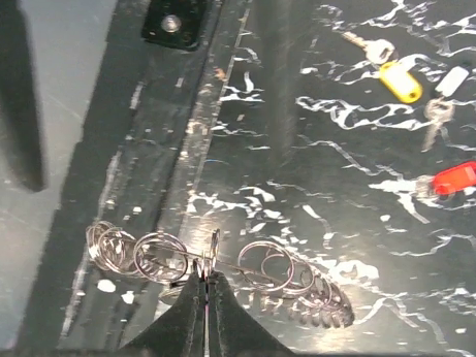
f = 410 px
If the red key seen at (x=465, y=175) were exchanged with the yellow key seen at (x=393, y=75), would the red key seen at (x=465, y=175) have to travel rightward in the camera's view?
Answer: no
To put a marker next to the red key seen at (x=465, y=175) on the side nearest the yellow key seen at (x=393, y=75), should it go on the right or left of the red key seen at (x=465, y=175) in the photo?
Answer: left
